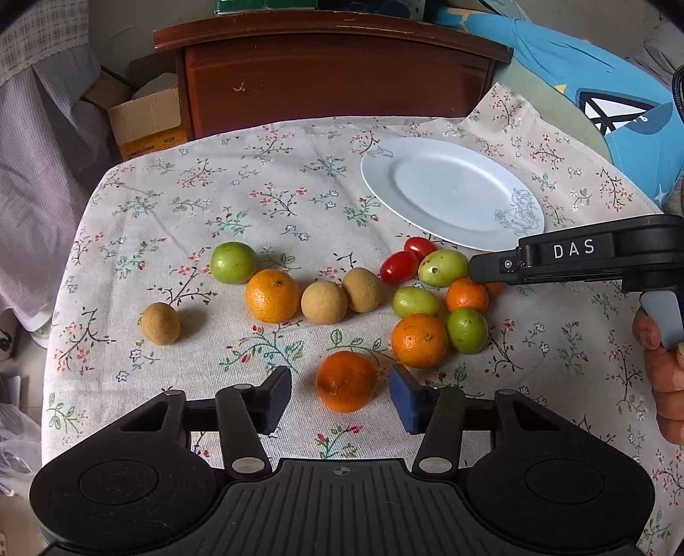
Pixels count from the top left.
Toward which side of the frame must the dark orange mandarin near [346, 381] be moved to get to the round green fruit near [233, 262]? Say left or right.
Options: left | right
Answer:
left
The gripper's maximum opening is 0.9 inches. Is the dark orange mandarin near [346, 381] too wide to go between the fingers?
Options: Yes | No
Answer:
Yes
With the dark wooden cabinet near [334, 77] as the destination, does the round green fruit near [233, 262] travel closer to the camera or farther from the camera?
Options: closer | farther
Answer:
farther
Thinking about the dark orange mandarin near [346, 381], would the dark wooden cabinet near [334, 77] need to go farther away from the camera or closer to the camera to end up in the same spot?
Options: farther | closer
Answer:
closer
